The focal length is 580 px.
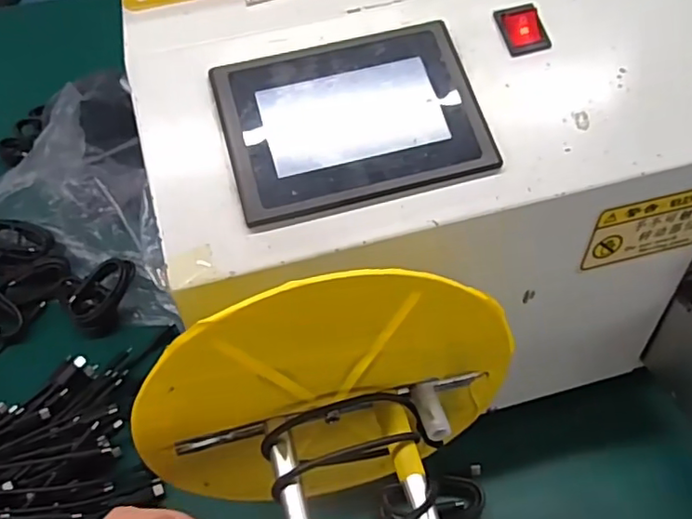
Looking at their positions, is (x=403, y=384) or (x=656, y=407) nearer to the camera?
(x=403, y=384)

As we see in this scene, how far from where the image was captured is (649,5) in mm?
363

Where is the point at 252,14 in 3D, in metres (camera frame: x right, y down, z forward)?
(-0.058, -0.150, 0.354)

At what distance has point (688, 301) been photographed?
0.409 meters

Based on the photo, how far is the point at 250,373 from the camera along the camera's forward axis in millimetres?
270

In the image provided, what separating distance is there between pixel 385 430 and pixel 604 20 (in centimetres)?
27.1

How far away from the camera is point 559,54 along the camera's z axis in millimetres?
345

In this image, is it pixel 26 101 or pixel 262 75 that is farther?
pixel 26 101

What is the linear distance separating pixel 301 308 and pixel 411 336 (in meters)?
0.063

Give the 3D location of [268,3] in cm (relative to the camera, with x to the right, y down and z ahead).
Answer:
(-5.0, -16.0, 36.2)

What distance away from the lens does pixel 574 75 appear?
1.117ft

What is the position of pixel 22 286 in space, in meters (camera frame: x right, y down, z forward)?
(-0.334, 0.028, 0.574)

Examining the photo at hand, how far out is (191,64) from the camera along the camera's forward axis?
32.4cm

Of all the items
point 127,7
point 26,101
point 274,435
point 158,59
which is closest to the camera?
point 274,435

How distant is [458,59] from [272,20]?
0.370 ft

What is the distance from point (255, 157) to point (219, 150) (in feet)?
0.070

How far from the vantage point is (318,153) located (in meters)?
0.309

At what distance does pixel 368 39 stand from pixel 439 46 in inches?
1.60

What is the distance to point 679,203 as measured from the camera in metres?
0.344

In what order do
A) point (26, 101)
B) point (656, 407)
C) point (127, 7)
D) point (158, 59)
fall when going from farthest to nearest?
point (26, 101) > point (656, 407) > point (127, 7) > point (158, 59)

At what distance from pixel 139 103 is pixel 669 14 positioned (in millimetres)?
316

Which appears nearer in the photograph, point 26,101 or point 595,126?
point 595,126

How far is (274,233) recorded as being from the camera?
29.7 centimetres
